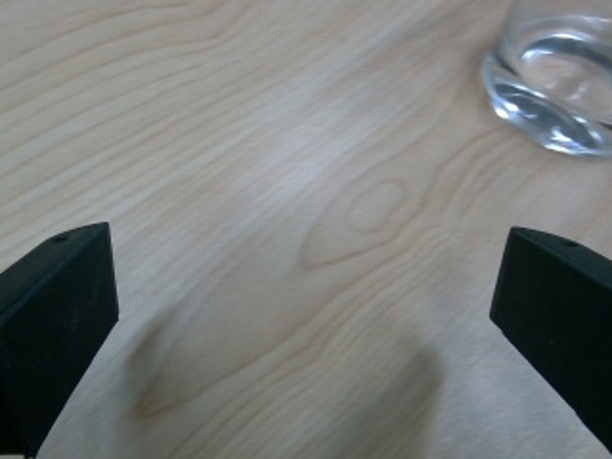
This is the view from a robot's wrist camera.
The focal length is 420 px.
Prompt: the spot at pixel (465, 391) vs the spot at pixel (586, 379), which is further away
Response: spot at pixel (465, 391)

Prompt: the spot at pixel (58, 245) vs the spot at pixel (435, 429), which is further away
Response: spot at pixel (435, 429)

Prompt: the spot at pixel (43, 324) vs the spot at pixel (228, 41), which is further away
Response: spot at pixel (228, 41)

